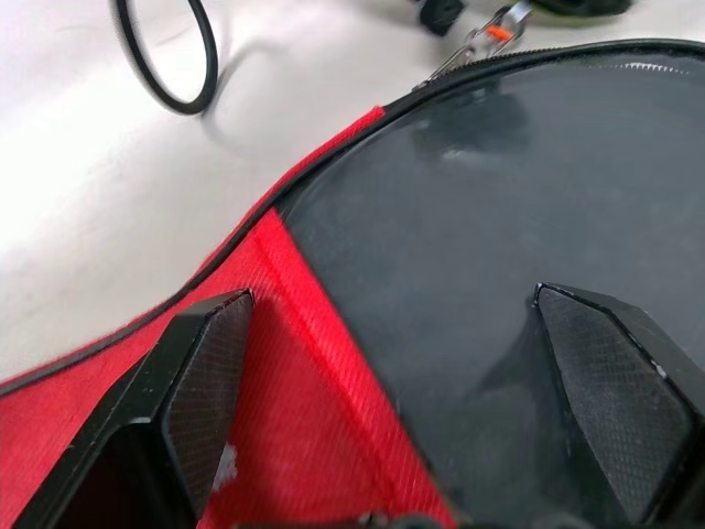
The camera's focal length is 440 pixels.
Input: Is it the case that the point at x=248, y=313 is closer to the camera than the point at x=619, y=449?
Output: no
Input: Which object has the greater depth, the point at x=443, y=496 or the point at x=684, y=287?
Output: the point at x=684, y=287
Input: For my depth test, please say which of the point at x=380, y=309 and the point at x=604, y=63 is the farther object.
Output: the point at x=604, y=63
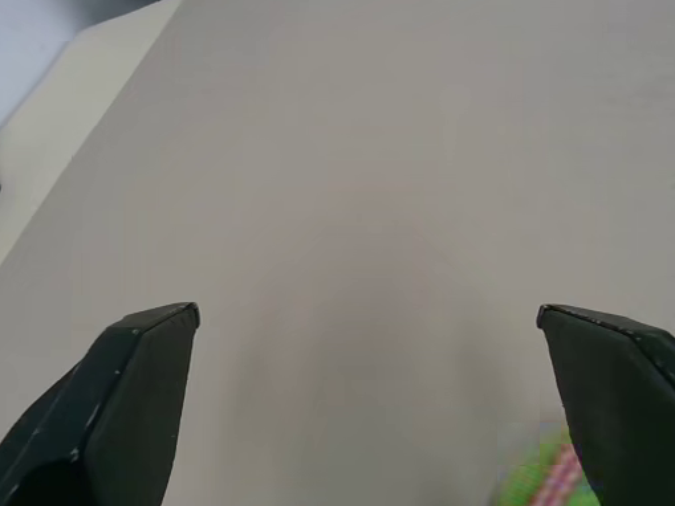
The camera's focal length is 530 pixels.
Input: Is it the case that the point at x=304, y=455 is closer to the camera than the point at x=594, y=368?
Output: no
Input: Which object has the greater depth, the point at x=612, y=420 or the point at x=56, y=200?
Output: the point at x=56, y=200
